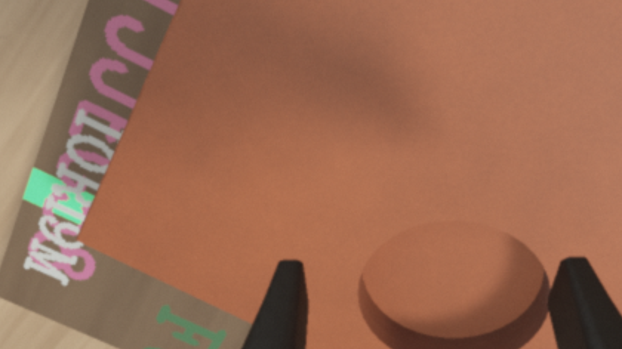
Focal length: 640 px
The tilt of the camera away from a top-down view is 33°.
